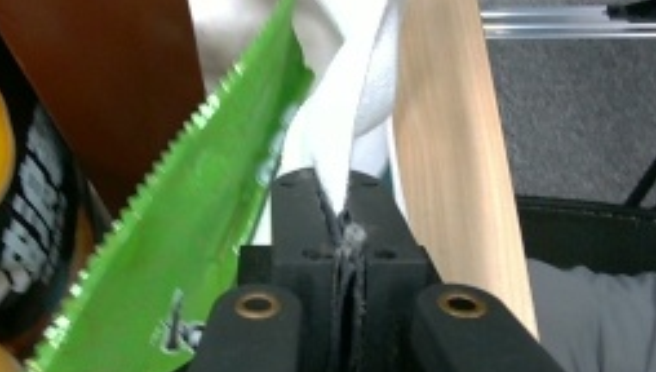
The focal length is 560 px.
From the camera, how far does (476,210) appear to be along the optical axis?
290 mm

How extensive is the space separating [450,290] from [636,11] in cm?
134.2

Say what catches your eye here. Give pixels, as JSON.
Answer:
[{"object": "green packet", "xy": [202, 202]}]

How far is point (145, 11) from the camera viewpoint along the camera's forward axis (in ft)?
0.49

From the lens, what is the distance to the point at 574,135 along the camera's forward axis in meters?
1.07

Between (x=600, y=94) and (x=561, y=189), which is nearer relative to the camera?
(x=561, y=189)

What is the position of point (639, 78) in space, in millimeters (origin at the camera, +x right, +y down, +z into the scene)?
(605, -211, 1145)

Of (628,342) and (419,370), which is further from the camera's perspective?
(628,342)

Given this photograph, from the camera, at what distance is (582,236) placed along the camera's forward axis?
42.8cm

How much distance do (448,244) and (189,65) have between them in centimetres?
16.2

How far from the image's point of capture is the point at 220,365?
60 mm

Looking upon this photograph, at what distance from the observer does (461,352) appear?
0.210 feet

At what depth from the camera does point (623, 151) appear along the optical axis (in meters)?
1.06

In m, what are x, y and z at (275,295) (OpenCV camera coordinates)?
(-0.007, 0.014, 0.073)

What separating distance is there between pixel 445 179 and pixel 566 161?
2.724 feet

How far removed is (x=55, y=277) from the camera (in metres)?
0.18

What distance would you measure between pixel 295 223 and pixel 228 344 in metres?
0.03

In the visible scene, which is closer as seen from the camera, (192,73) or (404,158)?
(192,73)
